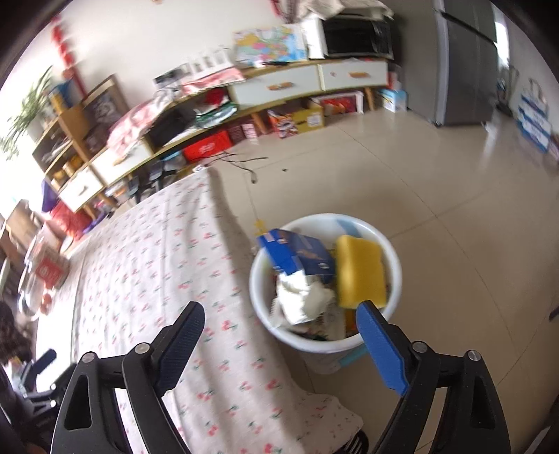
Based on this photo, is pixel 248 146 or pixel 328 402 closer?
pixel 328 402

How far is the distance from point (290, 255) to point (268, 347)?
107 millimetres

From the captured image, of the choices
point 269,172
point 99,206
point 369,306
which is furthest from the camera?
point 99,206

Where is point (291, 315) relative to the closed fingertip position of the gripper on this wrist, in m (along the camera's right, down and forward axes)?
(0.010, 0.039, 0.096)

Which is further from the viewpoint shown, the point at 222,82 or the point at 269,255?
the point at 222,82

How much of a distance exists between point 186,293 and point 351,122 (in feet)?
4.159

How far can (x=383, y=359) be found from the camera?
7.3cm

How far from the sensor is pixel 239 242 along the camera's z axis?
34.5 cm

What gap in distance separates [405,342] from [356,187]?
0.776m

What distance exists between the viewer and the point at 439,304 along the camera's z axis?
45.6 cm

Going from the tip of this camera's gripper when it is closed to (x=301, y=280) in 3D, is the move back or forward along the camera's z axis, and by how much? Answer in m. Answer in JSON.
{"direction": "forward", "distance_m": 0.101}

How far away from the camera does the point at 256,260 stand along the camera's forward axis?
0.931ft

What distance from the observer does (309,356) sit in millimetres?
363

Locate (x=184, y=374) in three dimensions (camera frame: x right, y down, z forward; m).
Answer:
(-0.113, 0.151, 0.201)

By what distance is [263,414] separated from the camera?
0.167 m

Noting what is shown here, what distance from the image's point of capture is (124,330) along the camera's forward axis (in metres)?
0.253

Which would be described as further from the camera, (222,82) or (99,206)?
(99,206)

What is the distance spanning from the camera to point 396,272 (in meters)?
0.231

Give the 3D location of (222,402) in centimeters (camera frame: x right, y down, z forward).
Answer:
(-6.3, 16.8, 18.0)

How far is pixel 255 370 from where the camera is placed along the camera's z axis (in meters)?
0.198

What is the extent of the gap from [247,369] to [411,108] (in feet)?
5.514

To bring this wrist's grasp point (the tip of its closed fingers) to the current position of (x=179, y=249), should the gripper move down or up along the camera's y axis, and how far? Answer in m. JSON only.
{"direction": "up", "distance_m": 0.031}

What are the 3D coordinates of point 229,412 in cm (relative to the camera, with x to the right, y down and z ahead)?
(-5.4, 17.6, 17.3)

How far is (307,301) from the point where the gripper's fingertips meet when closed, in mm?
81

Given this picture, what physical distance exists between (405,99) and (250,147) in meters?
1.131

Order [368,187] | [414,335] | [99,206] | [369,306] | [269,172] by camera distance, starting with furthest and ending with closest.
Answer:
1. [99,206]
2. [269,172]
3. [368,187]
4. [414,335]
5. [369,306]

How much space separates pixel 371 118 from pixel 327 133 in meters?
0.364
